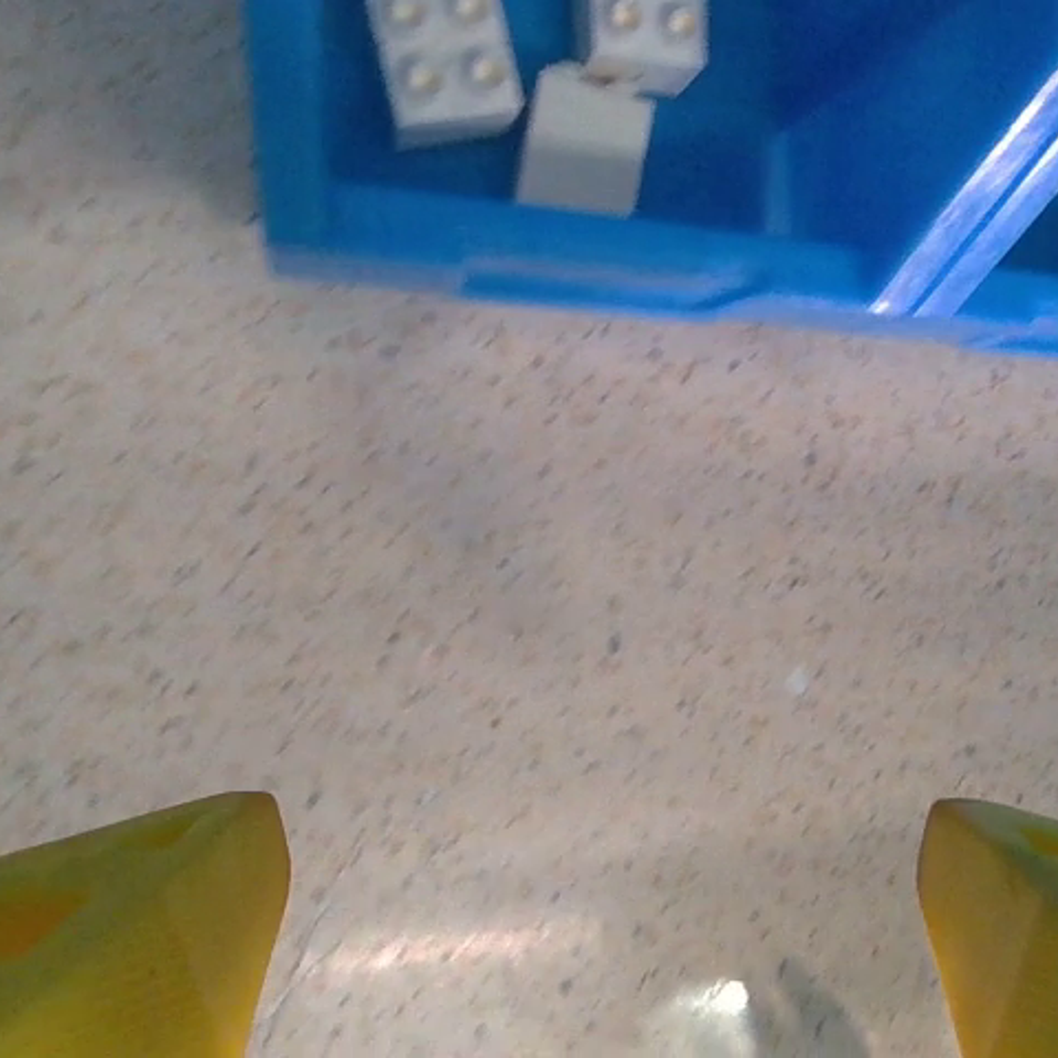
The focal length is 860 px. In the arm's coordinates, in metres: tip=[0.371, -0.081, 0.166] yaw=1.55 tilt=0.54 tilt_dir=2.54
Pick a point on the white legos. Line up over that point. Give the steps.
White legos: at (452, 67)
Going straight down, the gripper lands at: (430, 634)
Gap right in the image ≈ 0.002 m
Gap up in the image ≈ 0.144 m
Image right, in the arm's axes = (cos(yaw), sin(yaw)) = (cos(1.55), sin(1.55)) = (0.021, 1.000)
Image up, in the arm's axes = (-sin(yaw), cos(yaw)) = (-1.000, 0.021)
Move = gap right × image right + gap up × image up = 0.002 × (0.021, 1.000) + 0.144 × (-1.000, 0.021) = (-0.144, 0.005) m
Target = tip + move = (0.371, -0.081) + (-0.144, 0.005) = (0.227, -0.076) m
Distance to move = √((-0.144)² + 0.005²) = 0.144 m
Lined up before moving (within 0.02 m)? 0.144 ≥ 0.02, so no
